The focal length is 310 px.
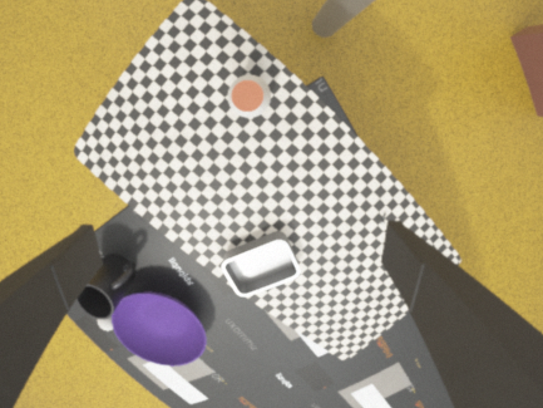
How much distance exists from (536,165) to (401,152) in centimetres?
82.1

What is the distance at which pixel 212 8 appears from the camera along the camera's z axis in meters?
0.366

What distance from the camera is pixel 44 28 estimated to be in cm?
90.3

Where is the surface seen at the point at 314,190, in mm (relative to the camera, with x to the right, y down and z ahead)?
(63, -20, 458)

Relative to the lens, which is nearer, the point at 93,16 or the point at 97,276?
the point at 97,276

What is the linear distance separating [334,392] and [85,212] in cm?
115.5

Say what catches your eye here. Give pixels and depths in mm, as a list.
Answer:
- tray (261, 264): 494 mm
- mug (107, 284): 413 mm
- bowl (158, 329): 538 mm
- bottle (248, 96): 276 mm

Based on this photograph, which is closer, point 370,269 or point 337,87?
point 370,269

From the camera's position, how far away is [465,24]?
0.959 meters

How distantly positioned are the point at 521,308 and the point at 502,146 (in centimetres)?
113.1

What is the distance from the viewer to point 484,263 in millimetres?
1334

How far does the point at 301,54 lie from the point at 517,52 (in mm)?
1008

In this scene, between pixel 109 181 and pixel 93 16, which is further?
pixel 93 16

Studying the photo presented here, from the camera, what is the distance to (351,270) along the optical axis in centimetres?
50.7

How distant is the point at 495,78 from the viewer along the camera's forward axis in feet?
3.389

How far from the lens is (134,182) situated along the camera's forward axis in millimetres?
445

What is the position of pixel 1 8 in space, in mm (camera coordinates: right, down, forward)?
(-1225, -874, 837)

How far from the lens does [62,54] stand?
0.951 m
